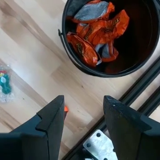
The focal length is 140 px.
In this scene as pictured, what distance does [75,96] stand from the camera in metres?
0.320

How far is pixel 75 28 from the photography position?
282 millimetres

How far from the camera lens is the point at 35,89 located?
30.2 centimetres

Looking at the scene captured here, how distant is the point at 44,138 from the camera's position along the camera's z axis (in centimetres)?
5.3

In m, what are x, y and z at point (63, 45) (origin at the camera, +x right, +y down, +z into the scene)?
(-0.023, -0.048, 0.199)

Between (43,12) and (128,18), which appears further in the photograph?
(43,12)

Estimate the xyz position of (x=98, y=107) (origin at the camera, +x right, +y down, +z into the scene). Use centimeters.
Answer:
(4.2, 6.2, 33.4)

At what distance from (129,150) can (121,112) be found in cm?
1.9

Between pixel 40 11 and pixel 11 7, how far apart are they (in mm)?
57

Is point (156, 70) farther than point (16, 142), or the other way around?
point (156, 70)

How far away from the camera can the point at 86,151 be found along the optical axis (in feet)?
1.032

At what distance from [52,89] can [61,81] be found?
0.025m

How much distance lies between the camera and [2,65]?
284 millimetres

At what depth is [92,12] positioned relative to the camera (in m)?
0.258

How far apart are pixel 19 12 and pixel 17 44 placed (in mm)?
64

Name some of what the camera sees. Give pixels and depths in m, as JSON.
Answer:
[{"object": "black cup", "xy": [134, 44], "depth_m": 0.265}, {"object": "green-wrapped sweet", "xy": [1, 83], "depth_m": 0.281}]

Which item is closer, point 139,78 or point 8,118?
point 8,118

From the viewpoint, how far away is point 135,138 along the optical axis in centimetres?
6.7
